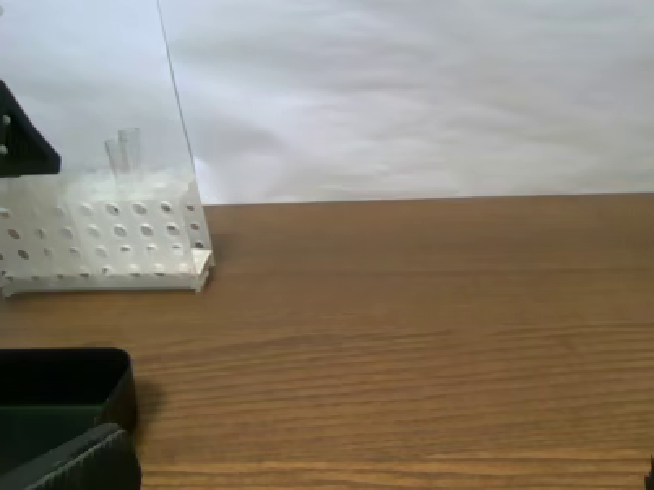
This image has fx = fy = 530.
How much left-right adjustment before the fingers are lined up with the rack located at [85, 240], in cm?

27.8cm left

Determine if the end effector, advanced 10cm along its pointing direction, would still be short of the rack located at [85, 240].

yes

